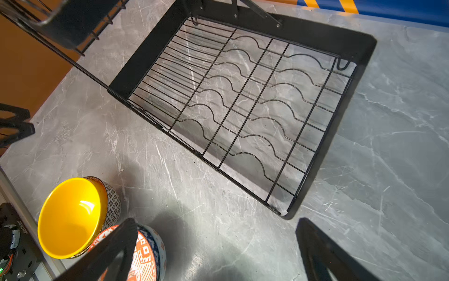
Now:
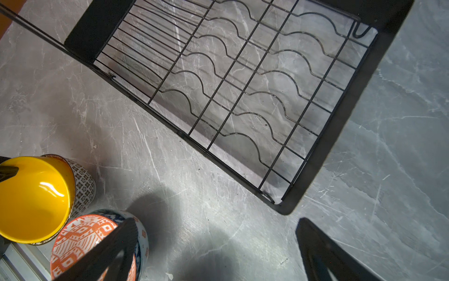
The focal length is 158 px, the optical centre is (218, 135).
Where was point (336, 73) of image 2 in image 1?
[327, 99]
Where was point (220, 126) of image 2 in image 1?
[228, 147]
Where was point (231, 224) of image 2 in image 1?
[243, 239]
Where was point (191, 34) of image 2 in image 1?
[203, 75]
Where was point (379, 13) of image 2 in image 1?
[354, 52]
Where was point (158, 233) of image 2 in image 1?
[174, 249]
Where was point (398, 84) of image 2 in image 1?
[383, 105]
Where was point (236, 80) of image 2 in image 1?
[241, 109]
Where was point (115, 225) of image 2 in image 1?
[140, 234]
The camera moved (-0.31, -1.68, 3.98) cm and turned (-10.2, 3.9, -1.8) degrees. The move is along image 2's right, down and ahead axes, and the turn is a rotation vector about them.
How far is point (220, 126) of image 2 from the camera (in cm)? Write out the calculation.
In image 1: (228, 147)
Lens distortion: small
Without the rotation = (228, 147) rotated by (10.2, -3.9, 1.8) degrees = (217, 119)
Shift in y = 119 - 126 = -7 px, too small to triangulate
Estimated depth ≈ 25.6 cm
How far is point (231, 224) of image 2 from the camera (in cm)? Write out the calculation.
In image 1: (243, 239)
Lens distortion: small, but non-square pixels can throw off triangulation
Estimated depth ≈ 24.0 cm
